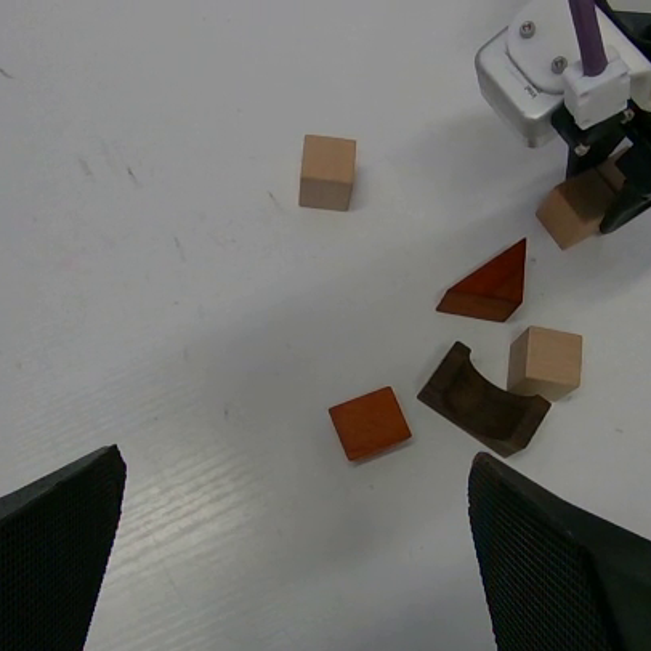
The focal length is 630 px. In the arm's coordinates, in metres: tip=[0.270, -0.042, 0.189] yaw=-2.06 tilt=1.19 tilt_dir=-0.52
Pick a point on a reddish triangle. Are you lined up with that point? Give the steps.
Reddish triangle: pixel (488, 295)
Going straight down, the gripper lands at: (285, 532)
Gap right in the image ≈ 0.107 m
Gap up in the image ≈ 0.125 m
Image right, in the arm's axes = (cos(yaw), sin(yaw)) = (cos(-2.06), sin(-2.06)) = (-0.470, -0.883)
Image up, in the arm's axes = (-sin(yaw), cos(yaw)) = (0.883, -0.470)
Move = gap right * image right + gap up * image up = 0.107 * (-0.470, -0.883) + 0.125 * (0.883, -0.470) = (0.060, -0.153) m
New position = tip + move = (0.270, -0.042) + (0.060, -0.153) = (0.330, -0.195) m
Distance to move = sqrt(0.060^2 + (-0.153)^2) = 0.164 m
Lined up (within 0.02 m)? 0.164 >= 0.02, so no
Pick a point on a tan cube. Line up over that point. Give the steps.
Tan cube: pixel (545, 361)
Going straight down, the gripper lands at: (285, 532)
Gap right in the image ≈ 0.136 m
Gap up in the image ≈ 0.088 m
Image right, in the arm's axes = (cos(yaw), sin(yaw)) = (cos(-2.06), sin(-2.06)) = (-0.470, -0.883)
Image up, in the arm's axes = (-sin(yaw), cos(yaw)) = (0.883, -0.470)
Move = gap right * image right + gap up * image up = 0.136 * (-0.470, -0.883) + 0.088 * (0.883, -0.470) = (0.014, -0.161) m
New position = tip + move = (0.270, -0.042) + (0.014, -0.161) = (0.284, -0.203) m
Distance to move = sqrt(0.014^2 + (-0.161)^2) = 0.162 m
Lined up before the move (within 0.02 m)? 0.162 >= 0.02, so no
